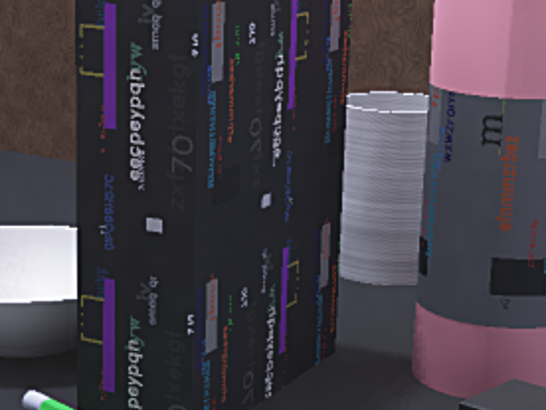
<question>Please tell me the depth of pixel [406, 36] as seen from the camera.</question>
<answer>Estimated at 135.0 cm.</answer>
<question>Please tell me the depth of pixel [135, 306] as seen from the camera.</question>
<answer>Estimated at 69.3 cm.</answer>
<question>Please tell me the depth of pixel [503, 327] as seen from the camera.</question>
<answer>Estimated at 76.2 cm.</answer>
